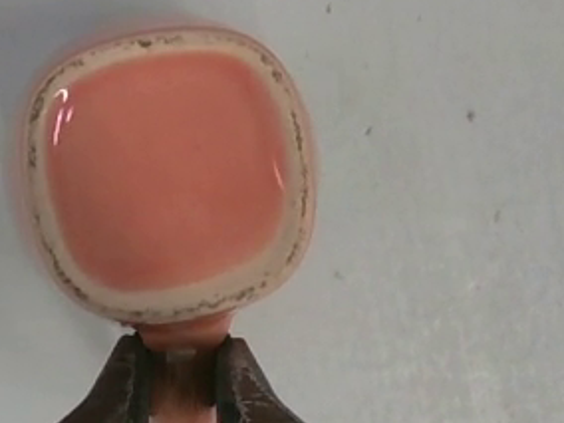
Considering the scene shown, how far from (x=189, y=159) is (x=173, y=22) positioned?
3.11 inches

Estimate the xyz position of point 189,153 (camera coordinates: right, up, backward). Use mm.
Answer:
(-15, 9, -128)

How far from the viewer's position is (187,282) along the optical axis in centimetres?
12.7

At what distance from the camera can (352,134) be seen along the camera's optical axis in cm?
20.5

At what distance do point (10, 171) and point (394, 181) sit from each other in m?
0.099

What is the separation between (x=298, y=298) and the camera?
0.672 feet

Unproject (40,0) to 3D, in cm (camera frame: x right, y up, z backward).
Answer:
(-6.0, 5.2, -18.9)

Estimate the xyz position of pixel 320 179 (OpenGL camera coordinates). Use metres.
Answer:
(0.009, 0.008, -0.204)

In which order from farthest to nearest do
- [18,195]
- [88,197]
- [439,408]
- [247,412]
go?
[439,408]
[18,195]
[88,197]
[247,412]

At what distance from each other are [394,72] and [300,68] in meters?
0.024

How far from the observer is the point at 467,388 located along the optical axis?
0.215 meters

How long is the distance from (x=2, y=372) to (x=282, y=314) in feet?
0.245

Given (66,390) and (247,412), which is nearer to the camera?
(247,412)

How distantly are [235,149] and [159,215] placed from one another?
16 millimetres

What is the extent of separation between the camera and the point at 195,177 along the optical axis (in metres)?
0.127

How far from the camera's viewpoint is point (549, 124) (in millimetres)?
214

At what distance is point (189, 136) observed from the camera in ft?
0.422

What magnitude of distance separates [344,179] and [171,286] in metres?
0.088

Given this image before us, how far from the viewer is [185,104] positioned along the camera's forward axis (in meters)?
0.131

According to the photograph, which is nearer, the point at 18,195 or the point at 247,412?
the point at 247,412

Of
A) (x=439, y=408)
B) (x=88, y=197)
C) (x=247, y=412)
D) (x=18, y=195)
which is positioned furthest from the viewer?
(x=439, y=408)

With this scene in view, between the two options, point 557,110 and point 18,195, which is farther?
point 557,110

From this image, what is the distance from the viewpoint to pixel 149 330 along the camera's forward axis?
0.134 m
